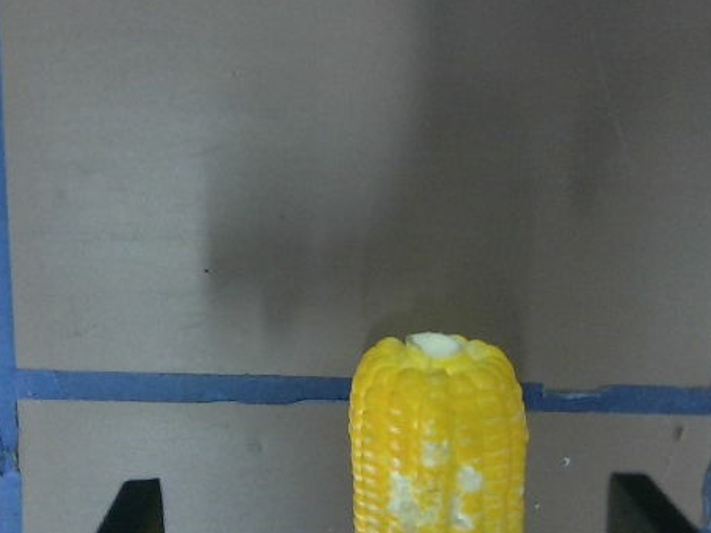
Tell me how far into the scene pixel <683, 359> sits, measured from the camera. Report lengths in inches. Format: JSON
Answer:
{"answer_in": 9.6}
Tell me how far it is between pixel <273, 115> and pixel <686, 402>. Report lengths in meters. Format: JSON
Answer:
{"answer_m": 0.164}
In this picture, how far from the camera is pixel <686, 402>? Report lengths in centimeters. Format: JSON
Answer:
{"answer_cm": 24.8}
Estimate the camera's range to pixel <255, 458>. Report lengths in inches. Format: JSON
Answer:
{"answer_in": 9.5}
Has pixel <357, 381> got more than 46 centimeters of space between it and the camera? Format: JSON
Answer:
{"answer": false}
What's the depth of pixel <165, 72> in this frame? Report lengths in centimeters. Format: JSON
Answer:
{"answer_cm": 21.1}
